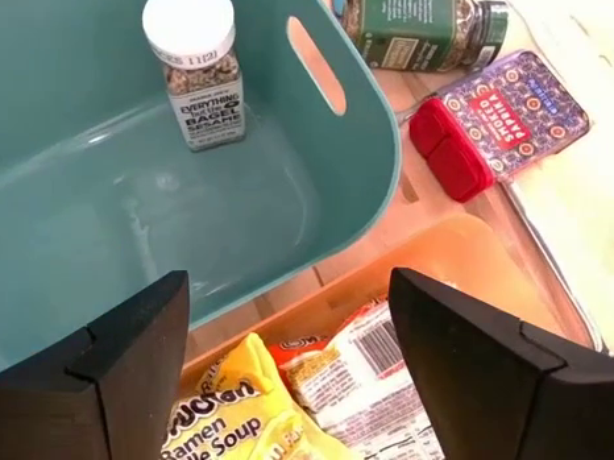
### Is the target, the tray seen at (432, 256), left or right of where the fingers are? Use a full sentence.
Compared with the jaws, the tray seen at (432, 256) is off to the right.

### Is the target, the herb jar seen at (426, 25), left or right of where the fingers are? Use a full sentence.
Compared with the jaws, the herb jar seen at (426, 25) is off to the right.

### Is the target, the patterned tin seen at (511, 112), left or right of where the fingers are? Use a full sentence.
Compared with the jaws, the patterned tin seen at (511, 112) is off to the right.

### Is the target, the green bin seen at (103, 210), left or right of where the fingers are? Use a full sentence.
Compared with the jaws, the green bin seen at (103, 210) is off to the left.

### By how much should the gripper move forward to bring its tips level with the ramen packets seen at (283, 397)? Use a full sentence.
The forward offset of the ramen packets seen at (283, 397) from the gripper's fingertips along the tool axis is 7.2 cm.

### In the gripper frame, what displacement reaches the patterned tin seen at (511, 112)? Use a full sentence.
Measured from the fingertips in the end effector's frame, the patterned tin seen at (511, 112) lies 14.6 cm right, 2.6 cm up and 17.5 cm forward.

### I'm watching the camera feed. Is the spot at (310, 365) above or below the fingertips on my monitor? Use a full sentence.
In the image, the spot at (310, 365) is below the fingertips.

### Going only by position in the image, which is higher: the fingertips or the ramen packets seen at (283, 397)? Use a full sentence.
In the image, the fingertips appear higher than the ramen packets seen at (283, 397).

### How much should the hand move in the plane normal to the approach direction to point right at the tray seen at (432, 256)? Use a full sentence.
Aligning the claw with the tray seen at (432, 256) in the gripper's frame takes 8.7 cm right and 4.7 cm down.

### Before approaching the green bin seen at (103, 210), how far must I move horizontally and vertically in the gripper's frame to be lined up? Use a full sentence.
The alignment correction needed for the green bin seen at (103, 210) in the end effector's frame is 11.7 cm left and 4.1 cm down.

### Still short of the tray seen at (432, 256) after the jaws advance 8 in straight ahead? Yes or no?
no

